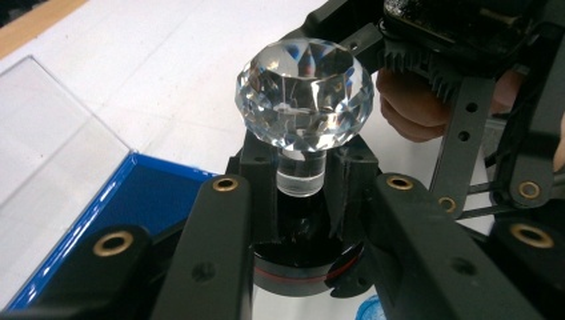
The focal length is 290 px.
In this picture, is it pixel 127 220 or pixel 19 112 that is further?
pixel 19 112

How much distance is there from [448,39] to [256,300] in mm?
164

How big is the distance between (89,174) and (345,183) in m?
0.222

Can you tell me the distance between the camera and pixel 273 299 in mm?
175

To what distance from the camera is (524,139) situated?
0.089 m

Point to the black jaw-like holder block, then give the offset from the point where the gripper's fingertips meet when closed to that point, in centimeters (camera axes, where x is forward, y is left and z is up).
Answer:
(347, 180), offset (-2.0, -1.5, -1.1)

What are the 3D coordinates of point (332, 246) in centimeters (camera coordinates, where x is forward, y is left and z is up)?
(9.7, -1.7, -2.9)

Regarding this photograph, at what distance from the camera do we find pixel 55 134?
0.830 feet

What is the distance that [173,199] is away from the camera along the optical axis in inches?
7.82

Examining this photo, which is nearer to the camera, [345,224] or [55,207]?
[345,224]

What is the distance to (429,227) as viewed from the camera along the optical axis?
0.205 ft

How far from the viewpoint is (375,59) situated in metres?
0.123

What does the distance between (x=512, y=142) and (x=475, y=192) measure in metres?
0.020

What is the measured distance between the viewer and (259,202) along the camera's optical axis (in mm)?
86

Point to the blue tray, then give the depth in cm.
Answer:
(143, 194), 20.0 cm

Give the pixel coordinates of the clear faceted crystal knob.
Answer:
[305, 94]

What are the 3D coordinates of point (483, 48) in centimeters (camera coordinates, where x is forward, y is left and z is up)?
(9.5, -6.6, 3.7)

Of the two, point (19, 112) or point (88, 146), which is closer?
point (88, 146)

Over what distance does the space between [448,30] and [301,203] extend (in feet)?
0.261

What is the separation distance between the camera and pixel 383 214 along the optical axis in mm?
74
